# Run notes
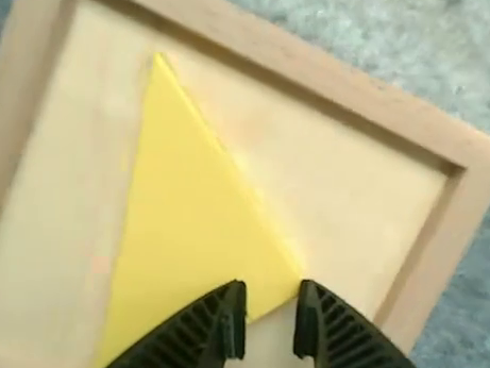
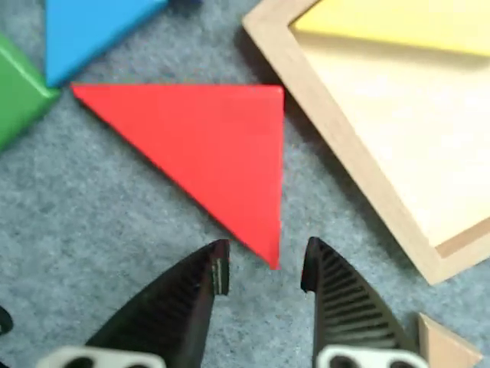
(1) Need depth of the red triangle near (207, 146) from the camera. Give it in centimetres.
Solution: 11.5
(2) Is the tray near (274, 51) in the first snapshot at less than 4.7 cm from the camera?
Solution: No
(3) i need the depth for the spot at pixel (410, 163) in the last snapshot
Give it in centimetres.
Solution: 12.4
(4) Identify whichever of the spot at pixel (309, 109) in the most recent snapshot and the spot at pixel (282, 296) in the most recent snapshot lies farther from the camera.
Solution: spot at pixel (282, 296) in the most recent snapshot
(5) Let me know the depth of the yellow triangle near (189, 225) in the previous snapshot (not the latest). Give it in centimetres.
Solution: 12.0
